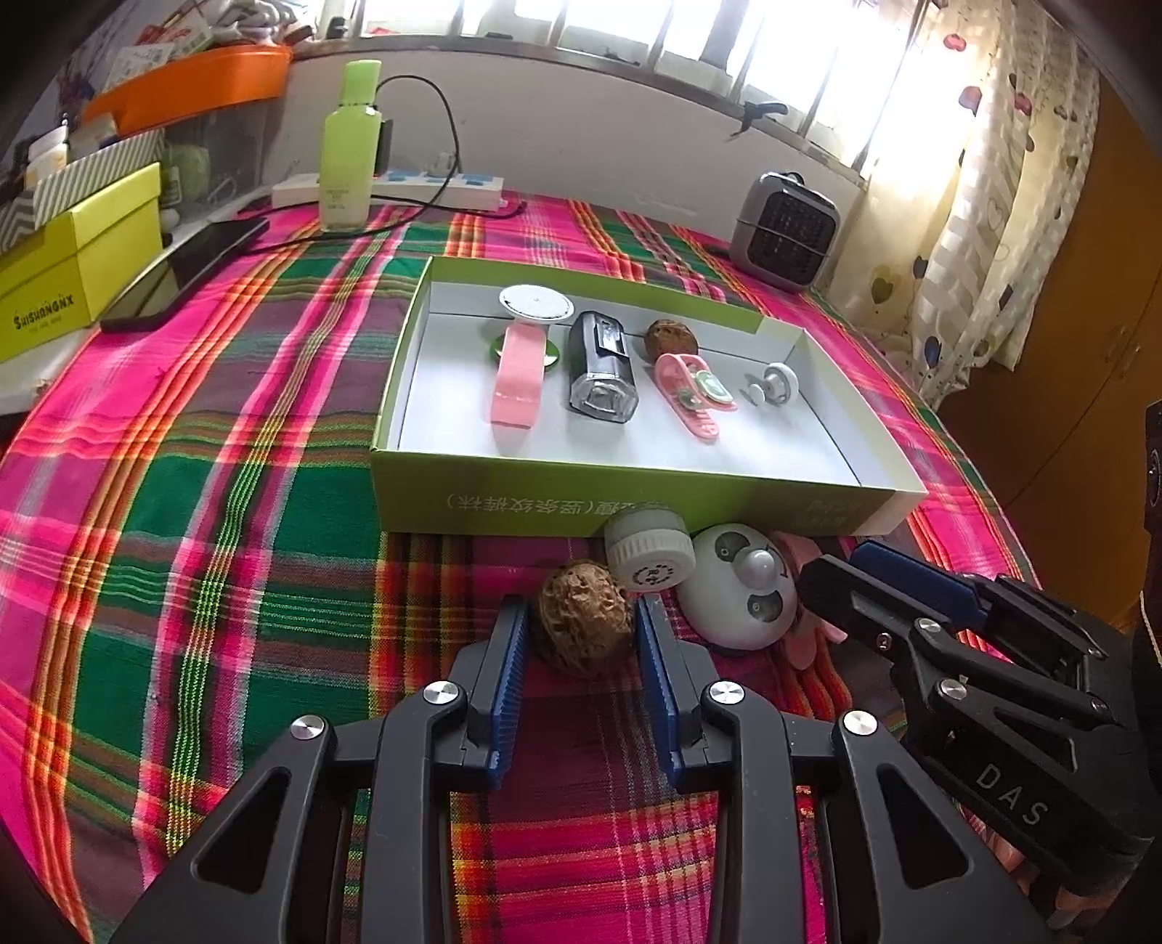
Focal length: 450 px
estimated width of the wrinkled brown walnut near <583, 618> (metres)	0.024
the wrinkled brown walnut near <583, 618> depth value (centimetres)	10.6
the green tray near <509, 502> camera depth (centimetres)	12.9
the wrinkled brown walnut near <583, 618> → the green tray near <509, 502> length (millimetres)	42
